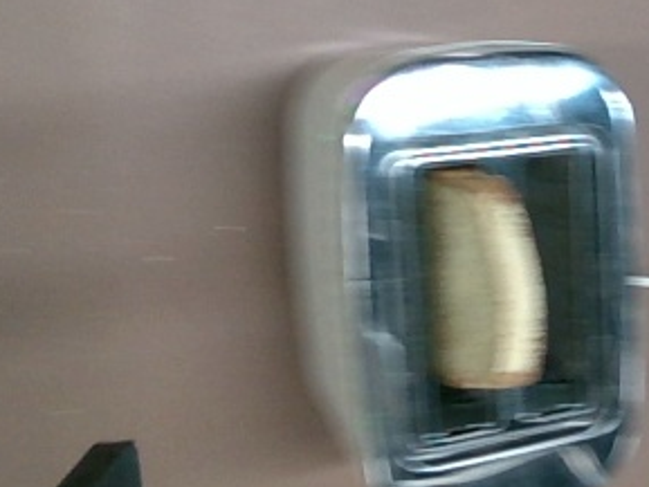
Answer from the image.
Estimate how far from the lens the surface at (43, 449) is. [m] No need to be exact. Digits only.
0.59
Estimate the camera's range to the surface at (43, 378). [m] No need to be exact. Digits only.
0.58
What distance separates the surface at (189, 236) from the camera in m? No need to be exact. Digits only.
0.58
